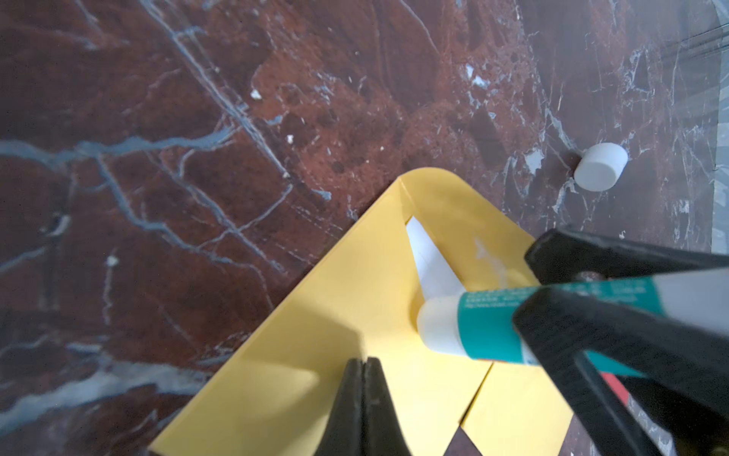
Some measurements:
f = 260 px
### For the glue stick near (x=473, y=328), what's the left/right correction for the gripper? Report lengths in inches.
Right by 1.5 in

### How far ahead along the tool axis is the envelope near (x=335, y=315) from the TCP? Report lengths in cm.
0.7 cm

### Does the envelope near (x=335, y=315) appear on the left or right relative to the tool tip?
Left

